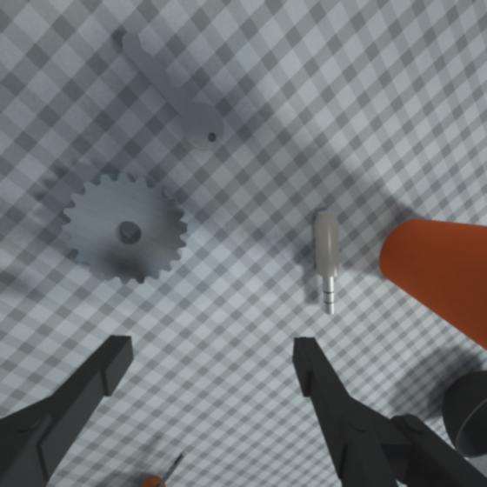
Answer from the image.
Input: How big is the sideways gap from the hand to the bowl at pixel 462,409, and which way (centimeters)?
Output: Right by 19.4 cm.
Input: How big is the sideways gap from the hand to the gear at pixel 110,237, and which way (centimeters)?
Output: Left by 4.9 cm.
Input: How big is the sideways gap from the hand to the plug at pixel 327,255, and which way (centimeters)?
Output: Right by 6.2 cm.
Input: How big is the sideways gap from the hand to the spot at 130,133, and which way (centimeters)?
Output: Left by 3.7 cm.
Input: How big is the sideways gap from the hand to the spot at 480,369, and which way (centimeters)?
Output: Right by 24.3 cm.
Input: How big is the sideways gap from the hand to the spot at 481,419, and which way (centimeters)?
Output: Right by 24.9 cm.
